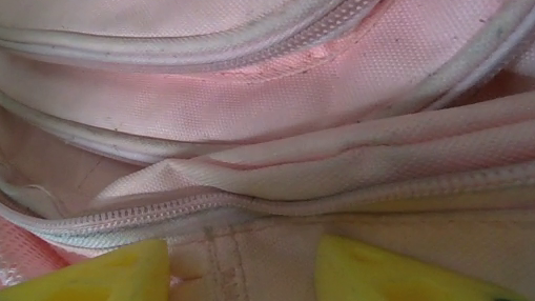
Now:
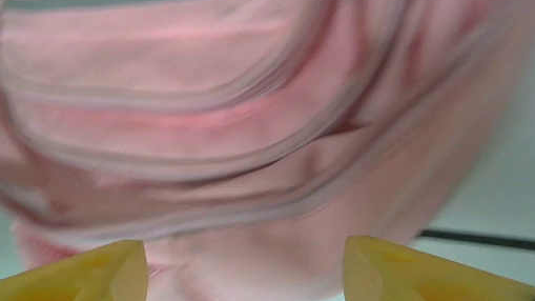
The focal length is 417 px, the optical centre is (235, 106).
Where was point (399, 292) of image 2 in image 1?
on the gripper
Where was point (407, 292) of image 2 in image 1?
on the gripper
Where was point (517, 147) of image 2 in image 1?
out of view
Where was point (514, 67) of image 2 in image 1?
out of view
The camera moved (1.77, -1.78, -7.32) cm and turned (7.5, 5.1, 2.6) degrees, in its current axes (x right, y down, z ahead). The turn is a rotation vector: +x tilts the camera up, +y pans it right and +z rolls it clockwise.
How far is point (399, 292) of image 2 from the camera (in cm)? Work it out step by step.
In image 1: it moves with the camera, so can't triangulate
Depth by eye ≈ 6.5 cm
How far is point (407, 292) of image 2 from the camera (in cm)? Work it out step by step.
In image 1: it moves with the camera, so can't triangulate
Depth by eye ≈ 6.5 cm
